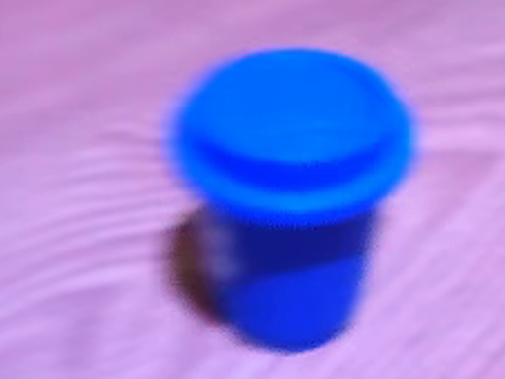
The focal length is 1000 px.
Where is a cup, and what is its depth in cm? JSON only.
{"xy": [290, 137], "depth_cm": 13.6}
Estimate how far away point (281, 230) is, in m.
0.139
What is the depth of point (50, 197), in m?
0.193
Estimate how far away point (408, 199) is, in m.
0.196
